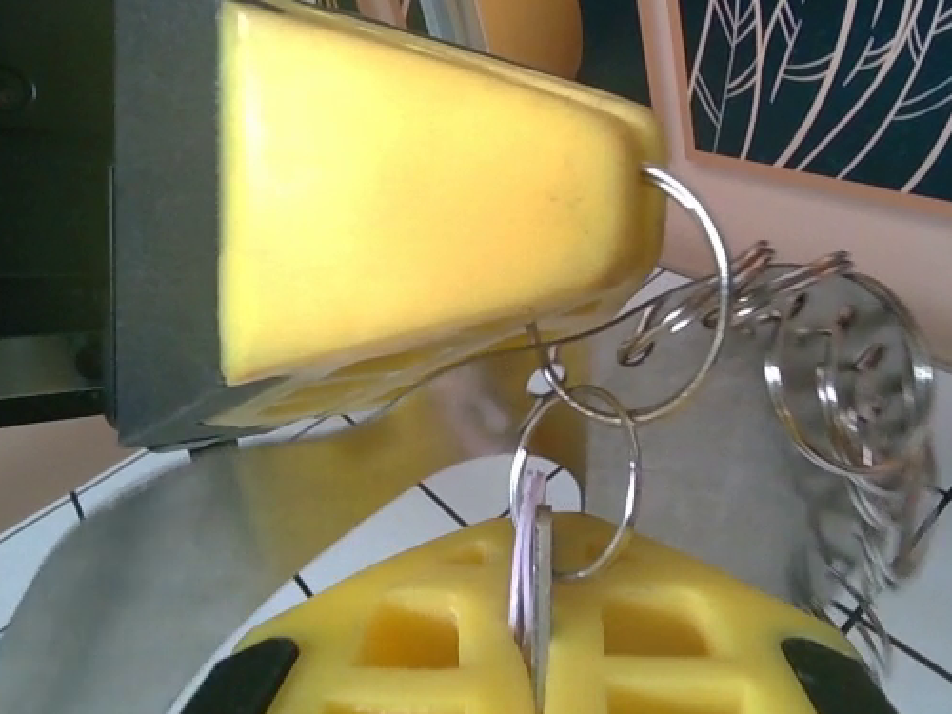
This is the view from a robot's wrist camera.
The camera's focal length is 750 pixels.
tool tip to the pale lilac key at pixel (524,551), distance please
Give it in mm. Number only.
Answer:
20
